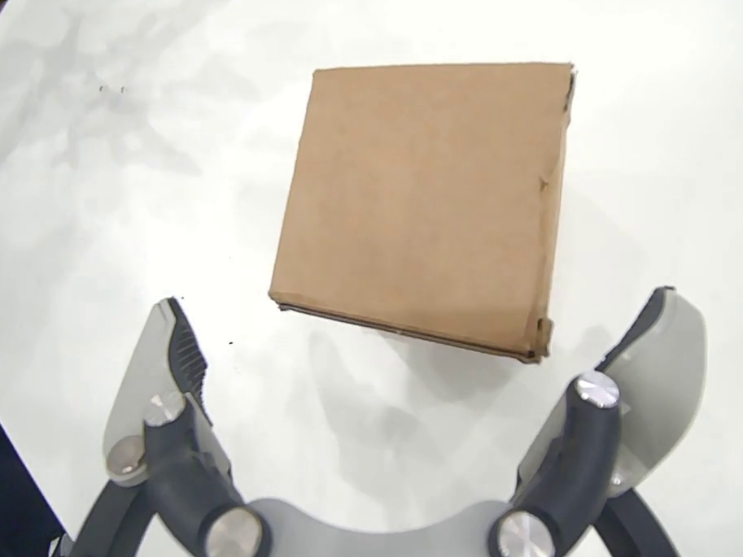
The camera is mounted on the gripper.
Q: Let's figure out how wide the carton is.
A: about 8.4 centimetres
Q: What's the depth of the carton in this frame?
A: about 11.5 centimetres
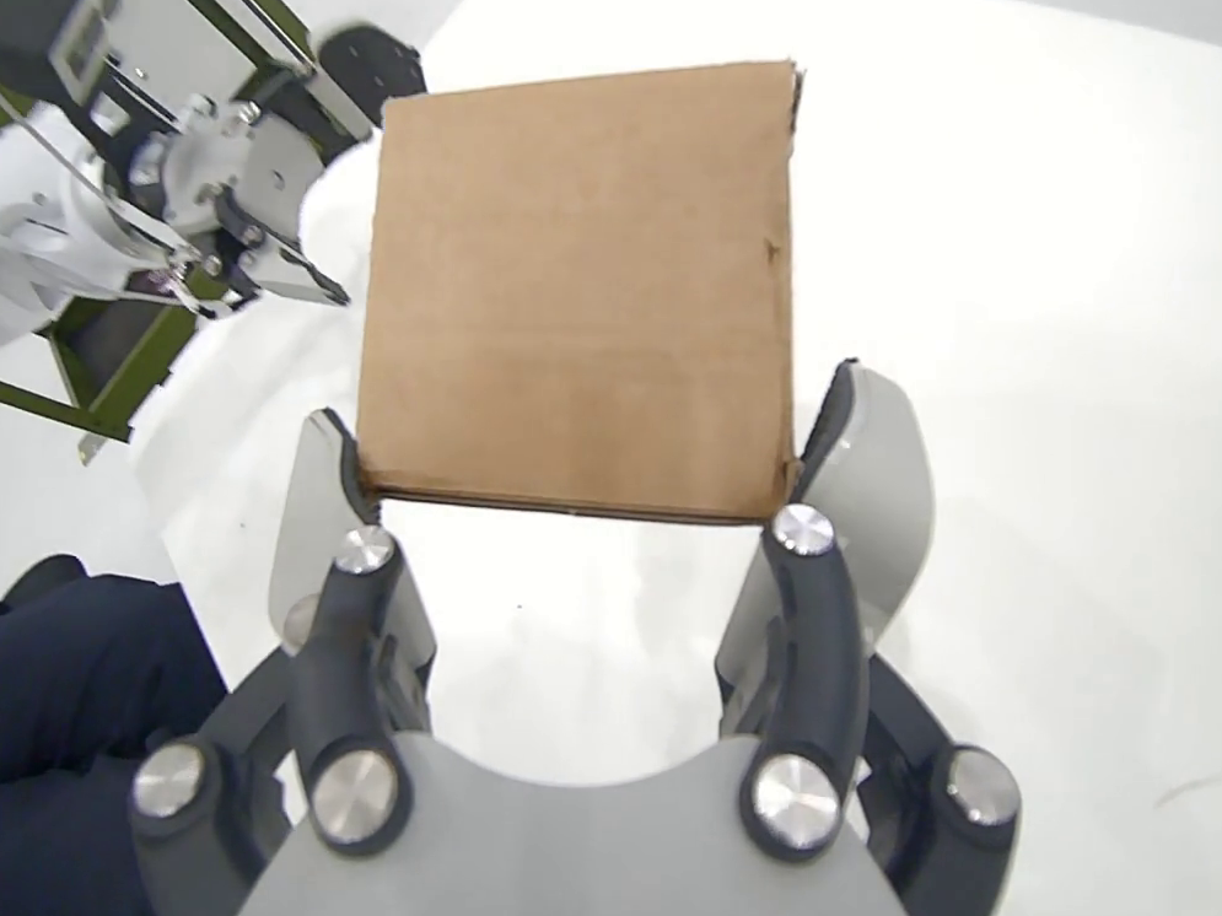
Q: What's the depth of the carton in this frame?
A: about 10.3 centimetres
